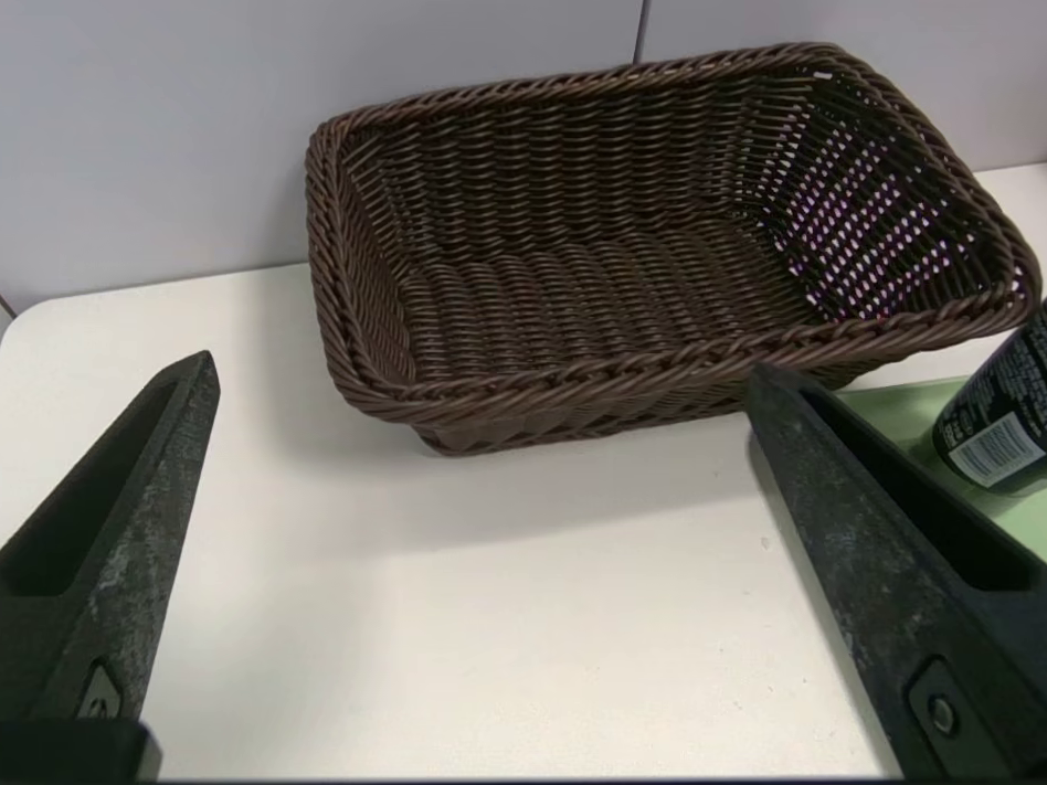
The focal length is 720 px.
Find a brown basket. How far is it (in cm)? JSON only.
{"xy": [658, 231], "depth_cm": 44.0}
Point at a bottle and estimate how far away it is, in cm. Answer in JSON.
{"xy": [1044, 385], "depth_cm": 27.1}
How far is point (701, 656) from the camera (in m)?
0.305
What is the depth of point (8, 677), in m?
0.063
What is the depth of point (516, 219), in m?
0.425
